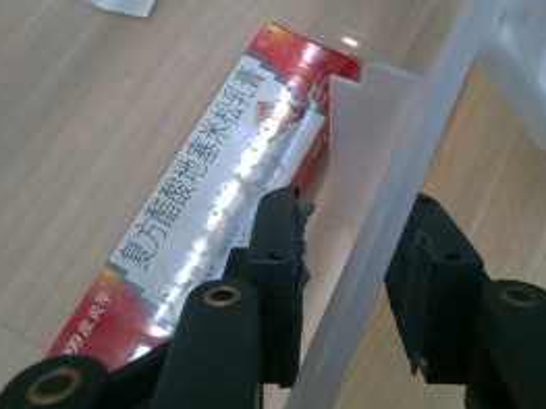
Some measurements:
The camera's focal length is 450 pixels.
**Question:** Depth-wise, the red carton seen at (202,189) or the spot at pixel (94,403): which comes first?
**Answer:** the spot at pixel (94,403)

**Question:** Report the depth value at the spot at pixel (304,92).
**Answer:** roughly 15.6 centimetres

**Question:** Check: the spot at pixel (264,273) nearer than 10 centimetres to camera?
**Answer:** yes

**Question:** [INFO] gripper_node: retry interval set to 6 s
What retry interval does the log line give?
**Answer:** 6 s

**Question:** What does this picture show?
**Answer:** It shows a black gripper with its jaws on either side of a translucent plastic edge, next to a red and white carton with Chinese writing on a wood-look surface.

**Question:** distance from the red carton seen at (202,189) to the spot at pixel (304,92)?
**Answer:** roughly 4.9 centimetres

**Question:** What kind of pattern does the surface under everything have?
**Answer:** It has a light brown wood-grain pattern.

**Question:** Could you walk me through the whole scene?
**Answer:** A red and white medicine carton with Chinese lettering lies on a light wood-look surface. Beside it, a translucent plastic piece runs between the two black jaws of a gripper. Part of another translucent plastic item shows at the upper right, and a small pale scrap sits at the top left.

